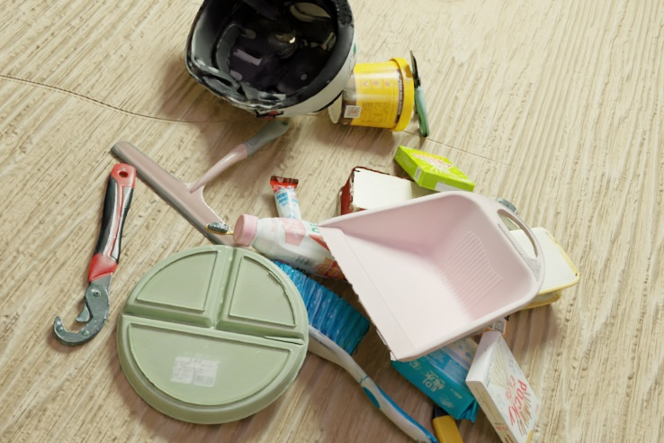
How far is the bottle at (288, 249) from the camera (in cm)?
111.2
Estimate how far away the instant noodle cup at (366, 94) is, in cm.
131.9
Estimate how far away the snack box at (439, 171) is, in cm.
127.6
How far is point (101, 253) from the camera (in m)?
1.031
